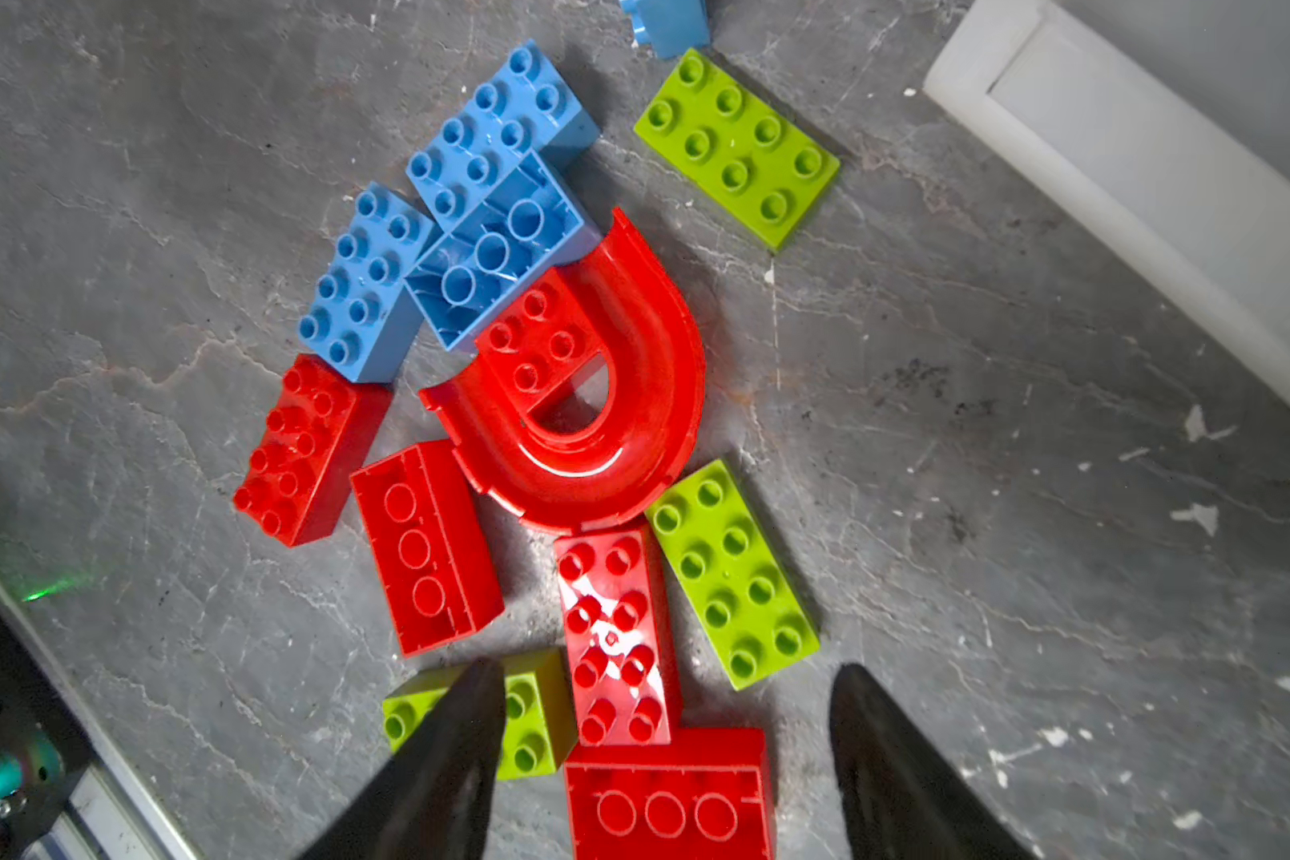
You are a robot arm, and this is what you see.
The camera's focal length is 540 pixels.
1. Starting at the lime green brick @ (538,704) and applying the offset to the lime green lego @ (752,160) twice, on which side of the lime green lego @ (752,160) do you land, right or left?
Right
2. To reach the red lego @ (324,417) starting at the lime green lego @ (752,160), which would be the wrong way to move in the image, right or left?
Right
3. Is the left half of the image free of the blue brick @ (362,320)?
No
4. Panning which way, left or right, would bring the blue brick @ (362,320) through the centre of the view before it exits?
Left
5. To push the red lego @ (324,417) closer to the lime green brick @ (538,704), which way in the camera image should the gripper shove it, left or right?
Right
